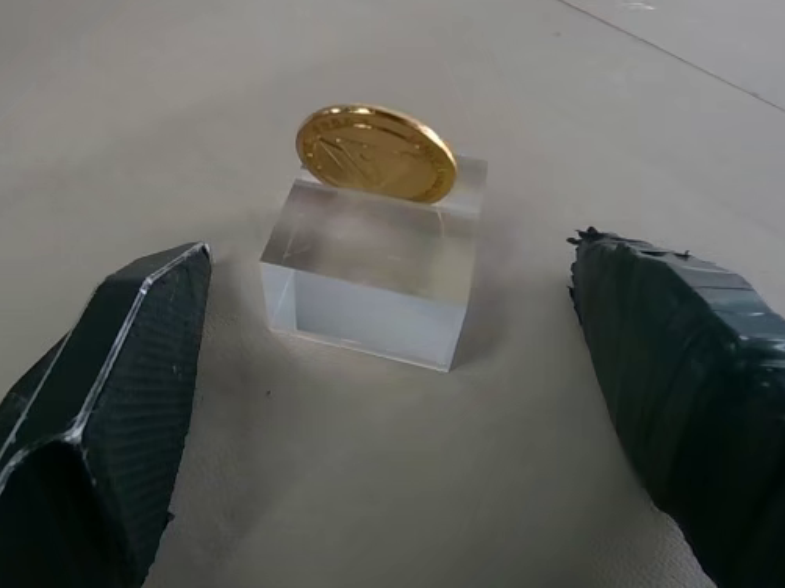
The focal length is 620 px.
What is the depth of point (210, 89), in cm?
14.0
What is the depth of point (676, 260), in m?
0.08
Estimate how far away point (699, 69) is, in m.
0.16
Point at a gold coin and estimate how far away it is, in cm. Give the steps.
Pixel: (377, 152)
Edges: (298, 135), (457, 166)
Apparent size = sqrt((457 - 298)**2 + (166 - 135)**2) = 162 px
True size ~ 2.6 cm
Distance from the camera = focal length * true size / apparent size = 620 * 2.6 / 162 = 10.0 cm
